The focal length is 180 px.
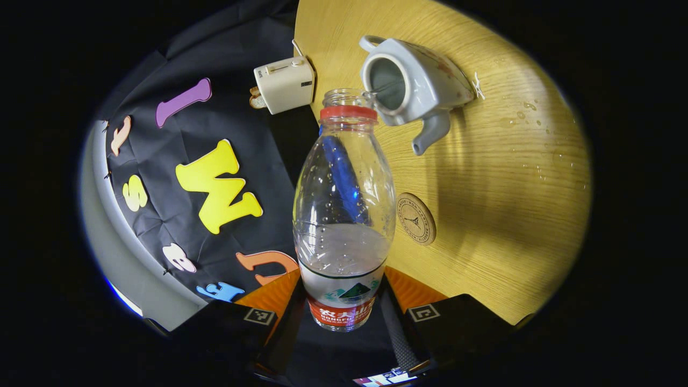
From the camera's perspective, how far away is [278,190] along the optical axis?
1.843 feet

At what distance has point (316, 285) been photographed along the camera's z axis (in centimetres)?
9.7

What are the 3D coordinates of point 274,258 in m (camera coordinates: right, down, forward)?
(-0.280, 0.281, 0.620)

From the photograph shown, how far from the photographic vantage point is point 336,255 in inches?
3.47

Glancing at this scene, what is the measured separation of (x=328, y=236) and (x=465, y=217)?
167 mm

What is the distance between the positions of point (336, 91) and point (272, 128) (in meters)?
0.538

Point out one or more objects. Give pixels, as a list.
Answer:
- tabletop (500, 177)
- water bottle (344, 215)

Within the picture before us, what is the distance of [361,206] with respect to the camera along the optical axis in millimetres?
85

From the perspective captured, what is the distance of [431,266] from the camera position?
0.881 ft

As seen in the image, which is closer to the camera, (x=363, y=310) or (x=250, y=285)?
(x=363, y=310)

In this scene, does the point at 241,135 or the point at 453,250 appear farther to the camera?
the point at 241,135

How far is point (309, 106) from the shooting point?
535mm

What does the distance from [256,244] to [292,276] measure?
56.9 centimetres

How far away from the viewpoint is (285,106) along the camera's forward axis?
0.408 meters

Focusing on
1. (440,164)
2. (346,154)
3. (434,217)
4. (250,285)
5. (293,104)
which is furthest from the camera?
(250,285)

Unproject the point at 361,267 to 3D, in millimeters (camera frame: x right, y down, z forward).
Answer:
(10, 46, 91)

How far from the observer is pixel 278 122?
1.694 feet

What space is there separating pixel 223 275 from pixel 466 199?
3.096ft
